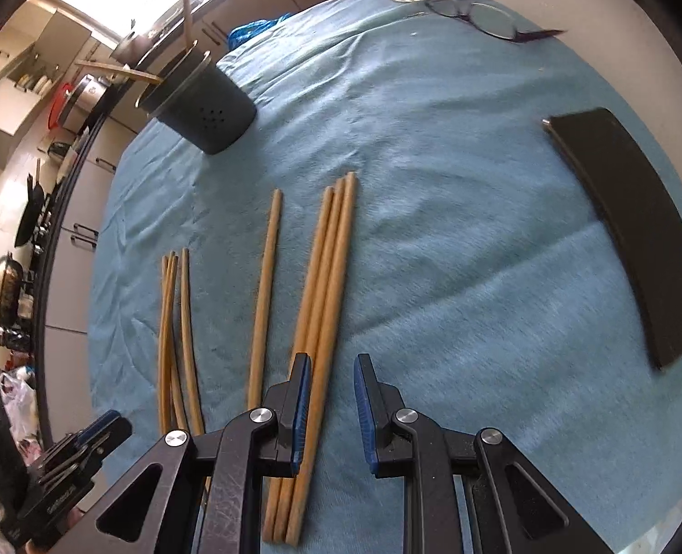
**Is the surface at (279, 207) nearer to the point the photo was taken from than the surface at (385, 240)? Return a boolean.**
false

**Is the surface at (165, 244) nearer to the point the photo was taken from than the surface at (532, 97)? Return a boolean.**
false

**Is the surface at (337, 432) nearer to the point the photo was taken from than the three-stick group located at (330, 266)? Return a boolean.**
true

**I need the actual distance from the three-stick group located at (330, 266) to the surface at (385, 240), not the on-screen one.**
3.4 cm

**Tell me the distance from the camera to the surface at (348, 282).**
15.3 cm

